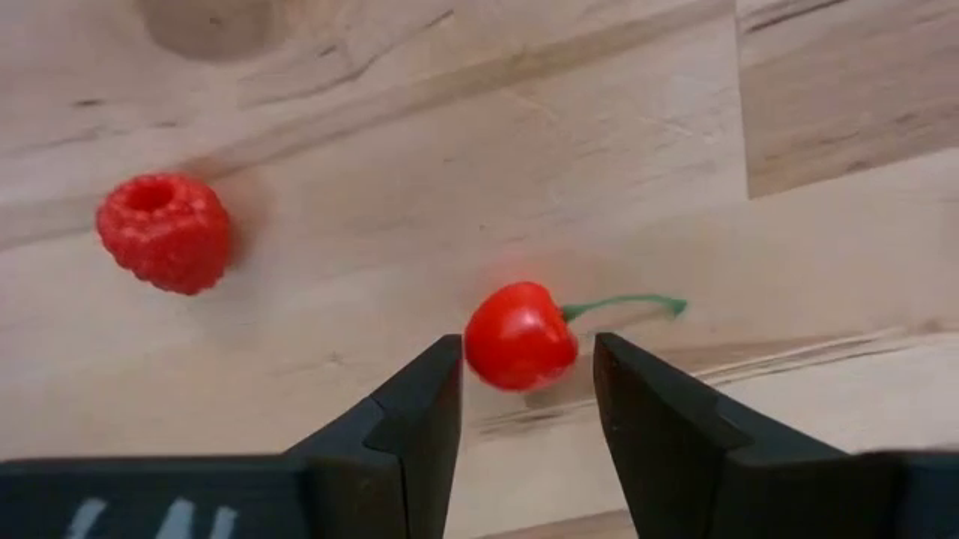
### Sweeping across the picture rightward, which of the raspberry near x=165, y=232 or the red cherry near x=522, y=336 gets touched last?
the red cherry

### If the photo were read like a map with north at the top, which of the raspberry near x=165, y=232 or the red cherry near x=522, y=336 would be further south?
the red cherry

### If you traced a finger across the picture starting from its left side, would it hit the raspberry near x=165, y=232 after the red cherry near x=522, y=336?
no

